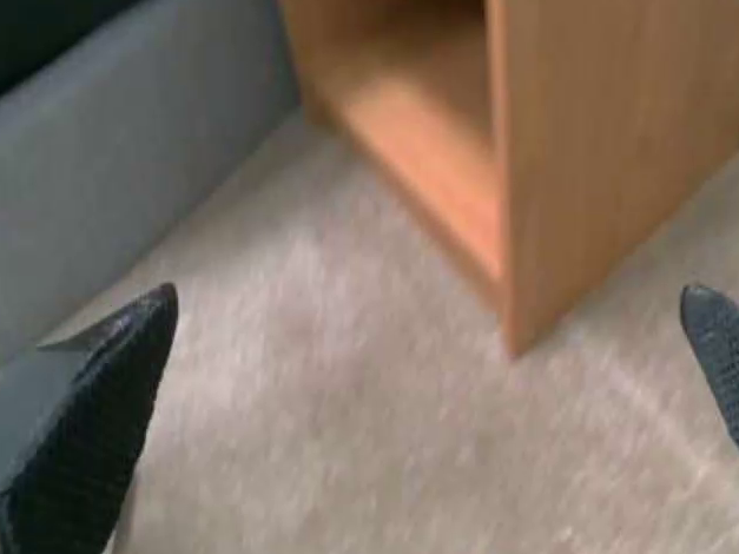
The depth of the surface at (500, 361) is 0.48 metres.
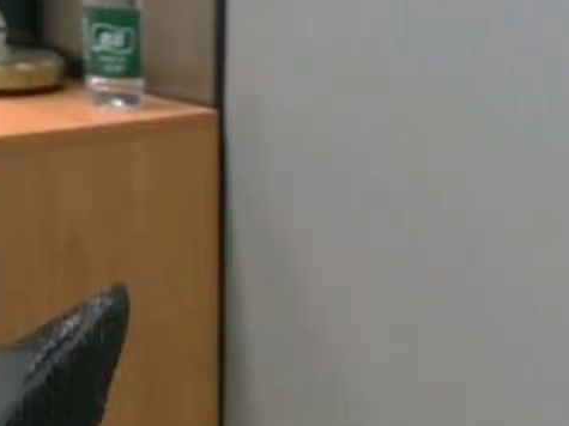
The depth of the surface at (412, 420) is 0.61 metres.
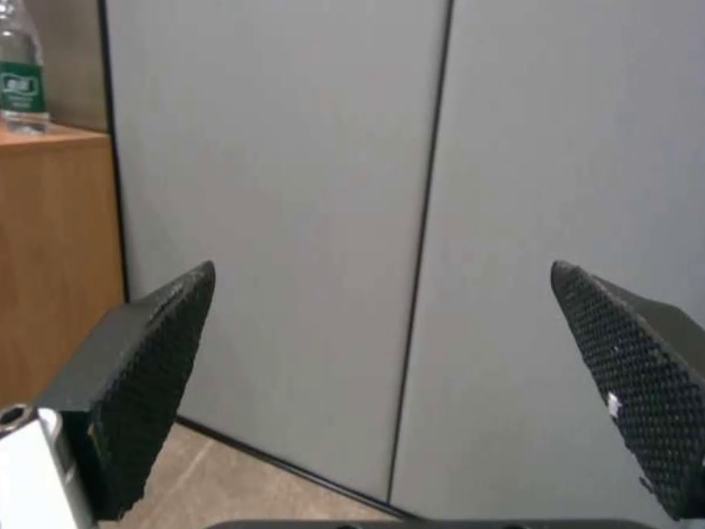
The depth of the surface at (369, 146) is 0.51 metres.
